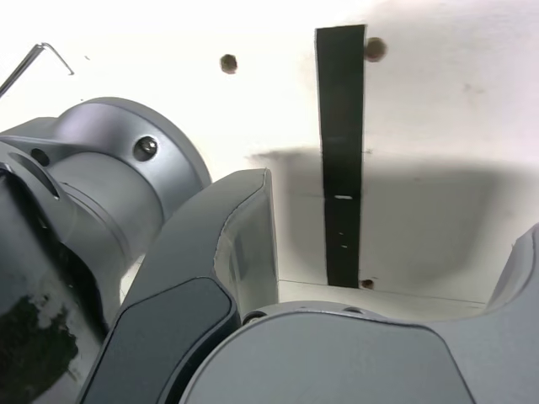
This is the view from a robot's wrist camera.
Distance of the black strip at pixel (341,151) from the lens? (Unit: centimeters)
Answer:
16.1 cm
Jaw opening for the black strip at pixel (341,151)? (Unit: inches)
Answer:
0.8 in
